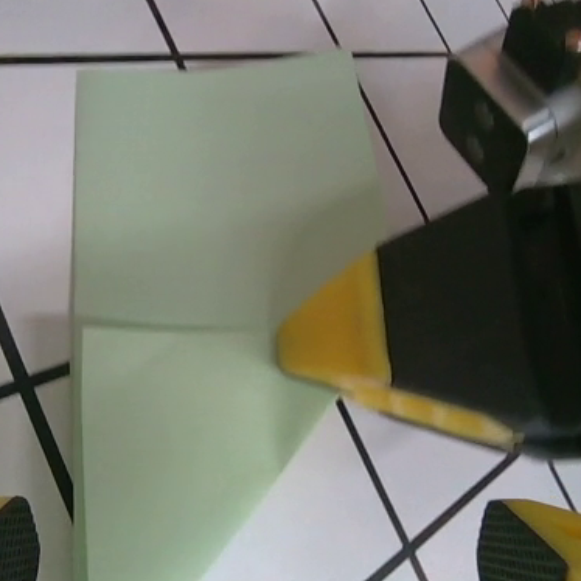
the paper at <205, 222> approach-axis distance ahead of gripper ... 0.14 m
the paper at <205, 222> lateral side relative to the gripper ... left
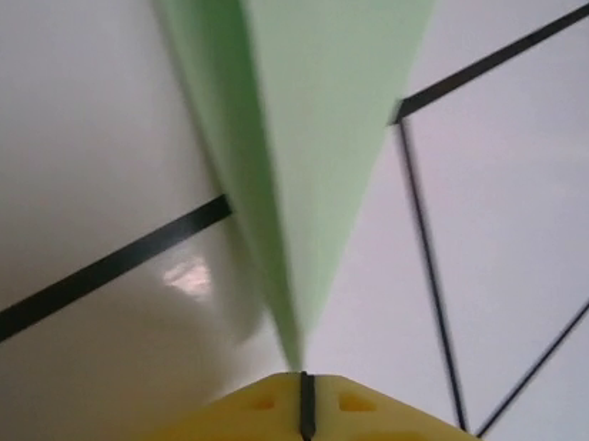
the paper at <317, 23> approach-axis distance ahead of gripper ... 0.04 m
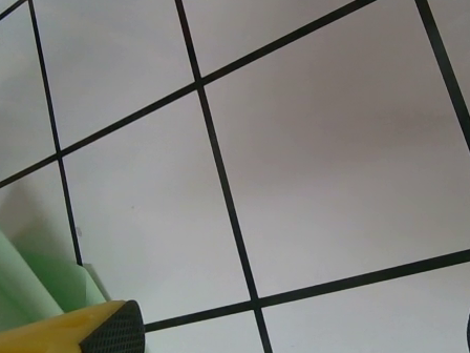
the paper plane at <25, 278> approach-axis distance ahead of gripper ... 0.11 m
